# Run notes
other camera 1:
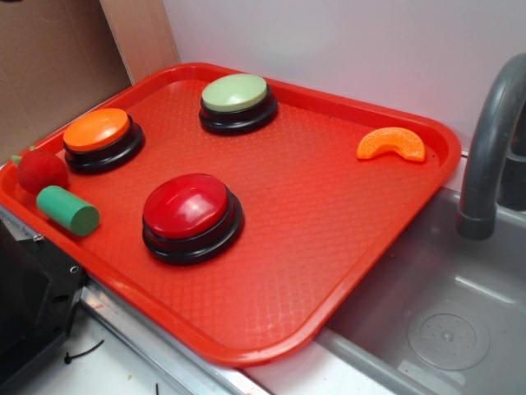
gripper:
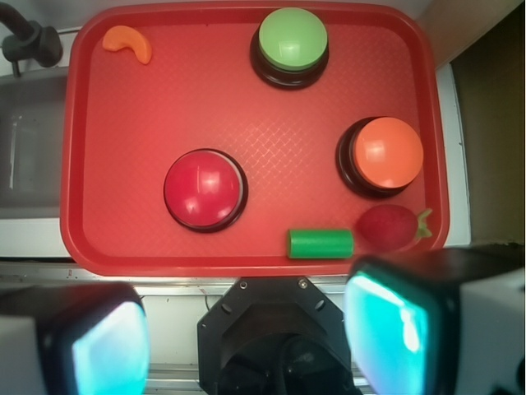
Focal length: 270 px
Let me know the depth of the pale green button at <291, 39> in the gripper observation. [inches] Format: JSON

{"answer_in": 10.4}

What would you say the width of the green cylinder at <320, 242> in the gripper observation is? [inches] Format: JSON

{"answer_in": 1.1}

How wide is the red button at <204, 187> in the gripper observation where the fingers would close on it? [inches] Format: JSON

{"answer_in": 3.2}

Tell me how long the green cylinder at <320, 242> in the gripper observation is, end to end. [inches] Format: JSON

{"answer_in": 2.5}

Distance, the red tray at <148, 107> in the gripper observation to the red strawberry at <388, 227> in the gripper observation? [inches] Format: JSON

{"answer_in": 10.9}

